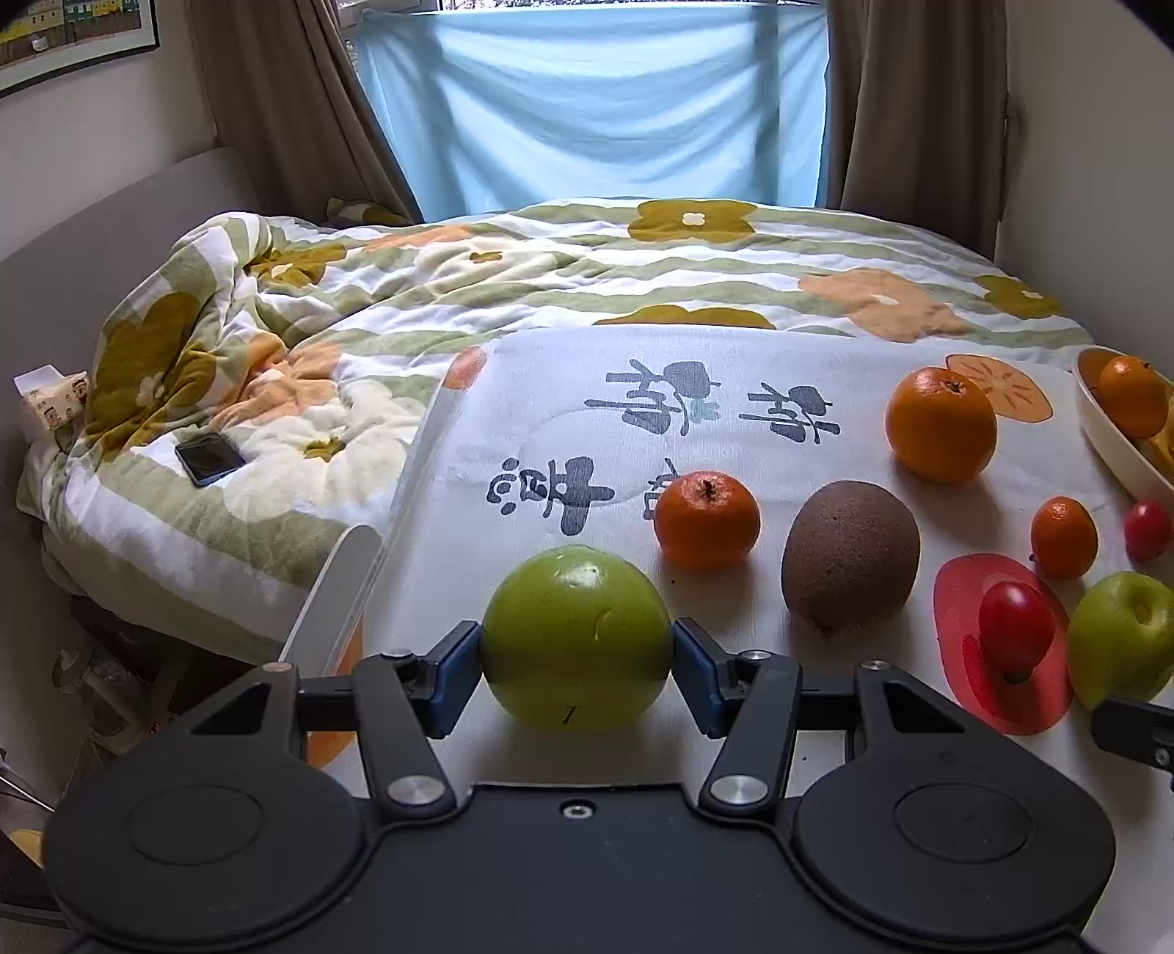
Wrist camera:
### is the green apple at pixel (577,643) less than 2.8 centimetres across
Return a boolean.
false

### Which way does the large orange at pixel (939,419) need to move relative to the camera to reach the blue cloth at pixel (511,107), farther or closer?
farther

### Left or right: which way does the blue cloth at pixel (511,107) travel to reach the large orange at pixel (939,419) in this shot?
right

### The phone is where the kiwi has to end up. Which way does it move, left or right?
left

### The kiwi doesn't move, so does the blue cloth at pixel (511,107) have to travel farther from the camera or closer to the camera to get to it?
closer

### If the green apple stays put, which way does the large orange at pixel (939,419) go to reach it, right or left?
left

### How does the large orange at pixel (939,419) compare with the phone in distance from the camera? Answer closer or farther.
closer

